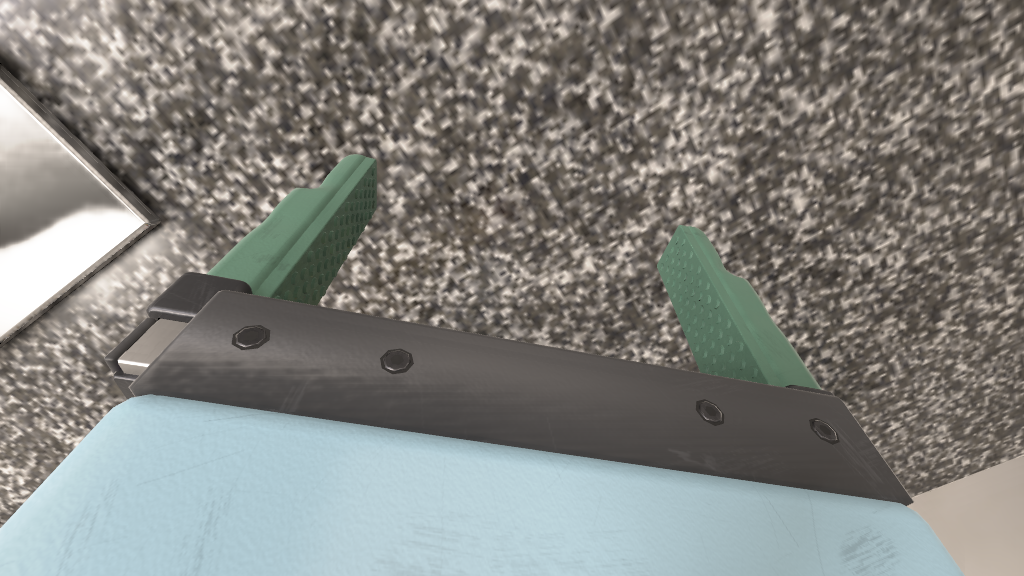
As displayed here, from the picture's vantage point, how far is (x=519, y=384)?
0.202 feet

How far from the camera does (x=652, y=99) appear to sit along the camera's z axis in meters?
0.23

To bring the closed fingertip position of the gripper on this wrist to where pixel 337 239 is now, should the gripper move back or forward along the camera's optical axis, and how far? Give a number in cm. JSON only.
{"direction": "back", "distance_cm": 3.7}

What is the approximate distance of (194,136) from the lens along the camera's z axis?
0.24m

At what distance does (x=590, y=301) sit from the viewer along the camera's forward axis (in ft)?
0.94

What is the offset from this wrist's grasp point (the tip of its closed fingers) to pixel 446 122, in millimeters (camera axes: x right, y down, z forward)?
(-44, -71, 86)

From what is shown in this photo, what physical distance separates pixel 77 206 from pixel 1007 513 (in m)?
2.40

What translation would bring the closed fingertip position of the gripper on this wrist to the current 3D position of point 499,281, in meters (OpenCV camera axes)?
(-0.015, 0.022, 0.129)

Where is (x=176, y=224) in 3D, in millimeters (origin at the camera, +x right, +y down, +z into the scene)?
(-214, -40, 256)

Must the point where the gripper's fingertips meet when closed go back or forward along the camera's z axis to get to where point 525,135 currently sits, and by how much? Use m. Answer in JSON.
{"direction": "forward", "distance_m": 0.091}

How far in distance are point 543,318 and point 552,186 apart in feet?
0.31

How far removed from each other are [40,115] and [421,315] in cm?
23.4

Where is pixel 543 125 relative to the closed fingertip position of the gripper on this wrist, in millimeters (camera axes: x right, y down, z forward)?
(13, -70, 89)

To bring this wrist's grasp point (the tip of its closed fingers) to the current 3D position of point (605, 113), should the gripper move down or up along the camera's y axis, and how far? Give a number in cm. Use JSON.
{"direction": "up", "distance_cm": 7.6}

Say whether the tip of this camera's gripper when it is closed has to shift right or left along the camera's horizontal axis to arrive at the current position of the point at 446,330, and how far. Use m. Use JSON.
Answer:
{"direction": "left", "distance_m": 0.017}

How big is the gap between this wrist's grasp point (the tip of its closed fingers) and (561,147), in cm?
11.3

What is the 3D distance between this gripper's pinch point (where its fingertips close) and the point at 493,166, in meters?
0.11

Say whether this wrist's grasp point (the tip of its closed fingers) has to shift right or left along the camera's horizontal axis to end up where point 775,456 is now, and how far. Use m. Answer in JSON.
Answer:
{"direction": "right", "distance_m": 0.034}

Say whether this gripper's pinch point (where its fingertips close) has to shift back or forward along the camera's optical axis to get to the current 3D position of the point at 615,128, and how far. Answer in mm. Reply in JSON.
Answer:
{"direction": "forward", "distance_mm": 91}

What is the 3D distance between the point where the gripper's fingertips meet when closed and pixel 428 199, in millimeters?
123
